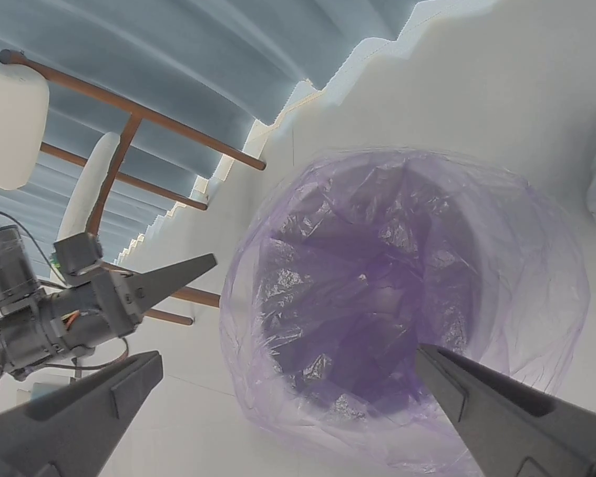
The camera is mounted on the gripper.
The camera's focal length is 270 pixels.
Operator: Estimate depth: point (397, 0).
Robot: It's roughly 462 mm from the lens.
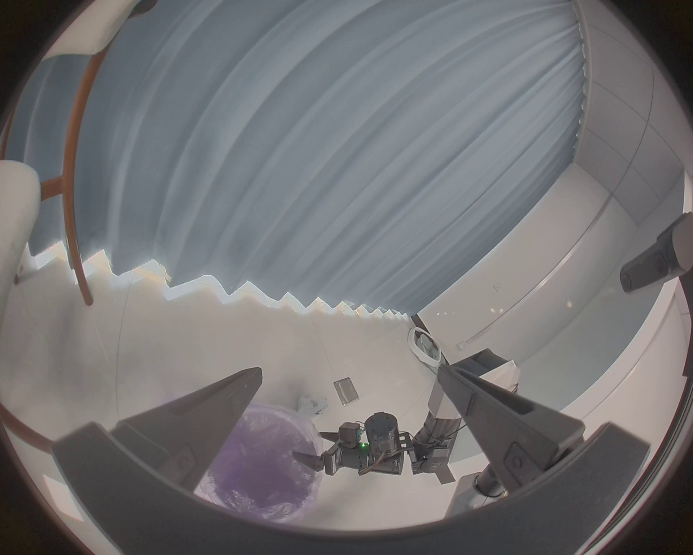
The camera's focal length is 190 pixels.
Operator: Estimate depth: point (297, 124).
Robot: It's roughly 402 mm from the lens.
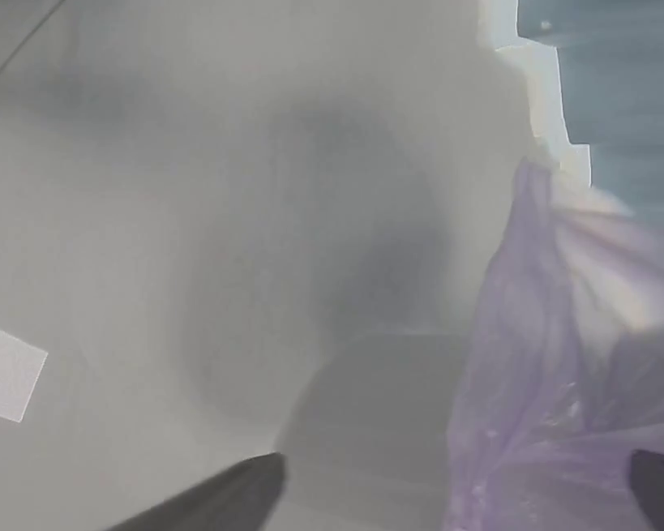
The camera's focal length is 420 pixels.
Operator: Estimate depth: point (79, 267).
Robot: It's roughly 277 mm from the lens.
